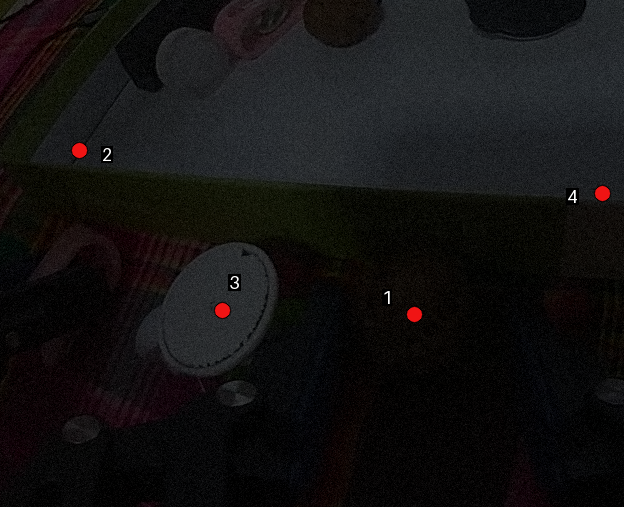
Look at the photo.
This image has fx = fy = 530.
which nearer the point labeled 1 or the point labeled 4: point labeled 1
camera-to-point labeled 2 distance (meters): 0.22
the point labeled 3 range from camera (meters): 0.12
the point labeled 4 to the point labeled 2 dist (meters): 0.21
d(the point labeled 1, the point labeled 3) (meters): 0.04
